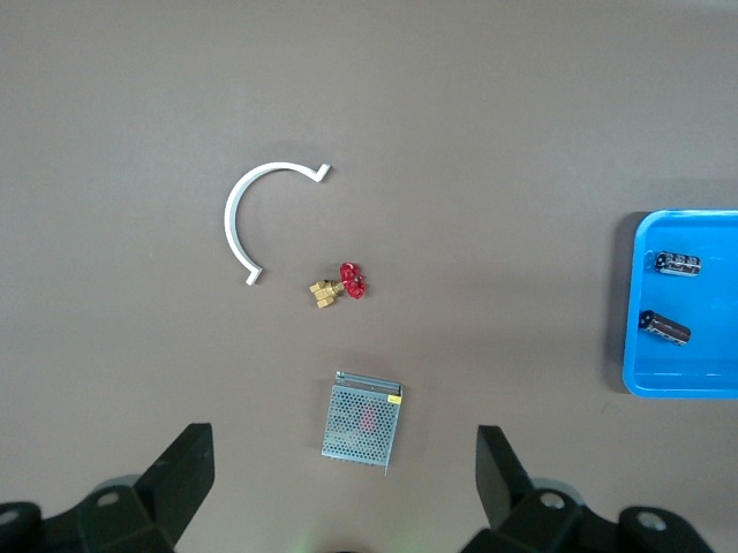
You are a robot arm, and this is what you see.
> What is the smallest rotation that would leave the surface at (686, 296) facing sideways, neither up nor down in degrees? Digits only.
90
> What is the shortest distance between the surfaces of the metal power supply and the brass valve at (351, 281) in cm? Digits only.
10.3
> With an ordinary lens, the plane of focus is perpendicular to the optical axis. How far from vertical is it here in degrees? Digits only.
82
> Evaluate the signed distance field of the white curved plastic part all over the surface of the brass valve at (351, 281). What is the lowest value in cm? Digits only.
7.0
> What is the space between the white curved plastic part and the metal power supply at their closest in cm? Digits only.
17.7
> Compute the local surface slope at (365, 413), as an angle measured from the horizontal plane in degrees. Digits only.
5
